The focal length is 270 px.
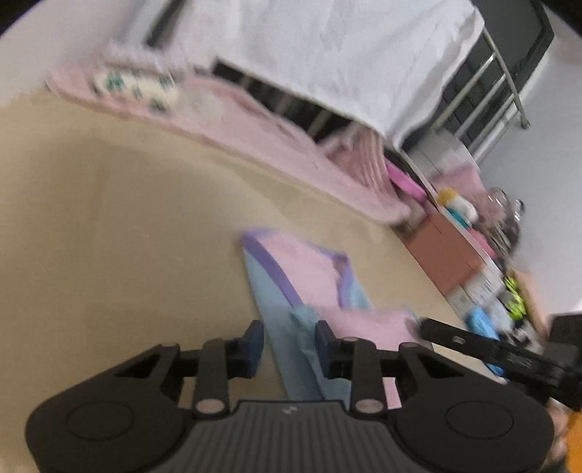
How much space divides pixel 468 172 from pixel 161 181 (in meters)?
0.821

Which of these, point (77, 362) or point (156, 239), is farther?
point (156, 239)

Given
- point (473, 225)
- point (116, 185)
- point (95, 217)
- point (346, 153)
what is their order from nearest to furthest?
1. point (95, 217)
2. point (116, 185)
3. point (473, 225)
4. point (346, 153)

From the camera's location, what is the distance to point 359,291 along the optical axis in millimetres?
306

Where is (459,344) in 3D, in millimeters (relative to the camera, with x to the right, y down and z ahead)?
(142, 69, 188)

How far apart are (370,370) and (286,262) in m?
0.190

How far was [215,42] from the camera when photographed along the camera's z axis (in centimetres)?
45.4

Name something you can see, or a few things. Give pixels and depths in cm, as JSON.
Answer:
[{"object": "pink-and-blue garment", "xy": [302, 291], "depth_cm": 24.3}]

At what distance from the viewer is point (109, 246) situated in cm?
15.7

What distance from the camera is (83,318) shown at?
0.114m

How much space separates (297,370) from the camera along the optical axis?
161mm

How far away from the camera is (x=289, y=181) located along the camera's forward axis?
0.478m

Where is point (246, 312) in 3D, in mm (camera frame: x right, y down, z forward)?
(-32, 36, 192)

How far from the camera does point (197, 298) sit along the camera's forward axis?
0.175m

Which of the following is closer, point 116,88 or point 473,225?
point 116,88

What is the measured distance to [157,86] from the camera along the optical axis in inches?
12.39

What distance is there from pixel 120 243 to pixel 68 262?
44mm

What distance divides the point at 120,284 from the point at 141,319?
0.028 metres
